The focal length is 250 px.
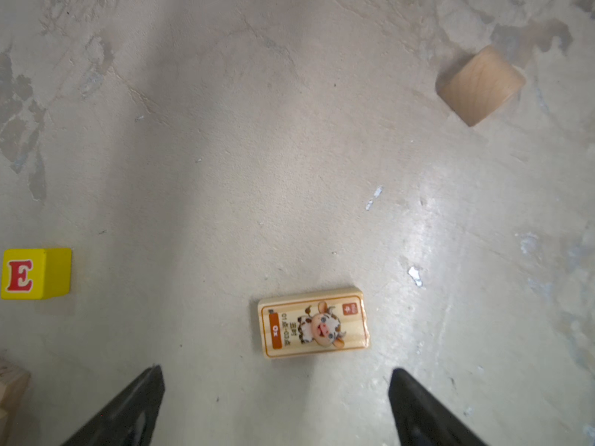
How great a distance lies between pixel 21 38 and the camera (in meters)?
0.17

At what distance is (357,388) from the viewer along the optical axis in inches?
6.09

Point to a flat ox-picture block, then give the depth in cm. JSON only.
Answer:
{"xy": [313, 324], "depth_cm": 14.4}

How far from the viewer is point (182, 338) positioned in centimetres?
15.6

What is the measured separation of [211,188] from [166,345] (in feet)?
0.33

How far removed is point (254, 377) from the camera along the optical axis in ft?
0.51

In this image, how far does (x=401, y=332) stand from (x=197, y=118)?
0.18 m

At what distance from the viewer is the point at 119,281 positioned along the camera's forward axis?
0.16m

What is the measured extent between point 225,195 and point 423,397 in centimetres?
13.6

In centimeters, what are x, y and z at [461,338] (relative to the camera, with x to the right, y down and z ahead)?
(9.4, 6.2, 15.6)

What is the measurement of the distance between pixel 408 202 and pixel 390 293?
0.174ft

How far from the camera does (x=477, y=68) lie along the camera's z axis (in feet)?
0.49

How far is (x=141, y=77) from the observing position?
0.550 ft

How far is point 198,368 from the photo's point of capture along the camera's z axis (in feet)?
0.51

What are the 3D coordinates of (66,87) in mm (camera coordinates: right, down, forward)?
(-171, -94, 168)
